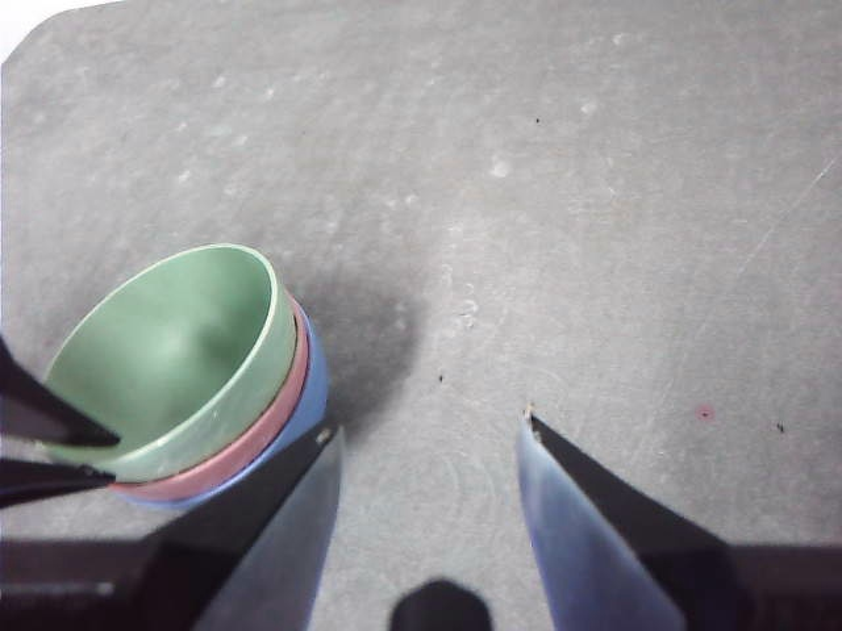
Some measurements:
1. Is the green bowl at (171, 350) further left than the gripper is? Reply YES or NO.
YES.
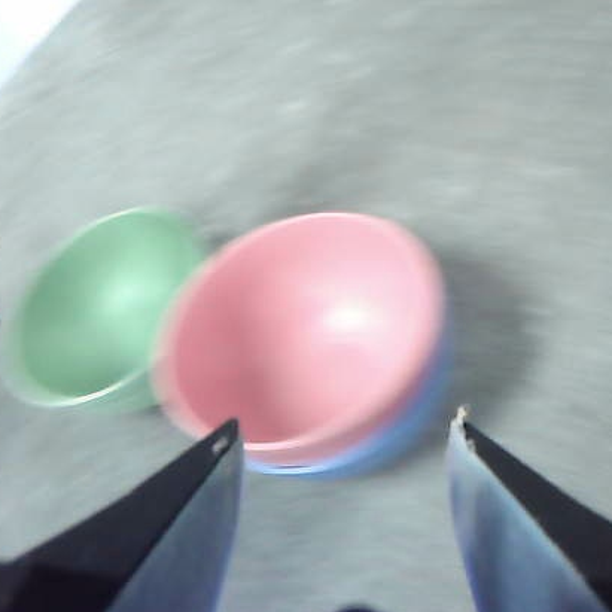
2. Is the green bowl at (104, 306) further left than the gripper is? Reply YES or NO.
YES.
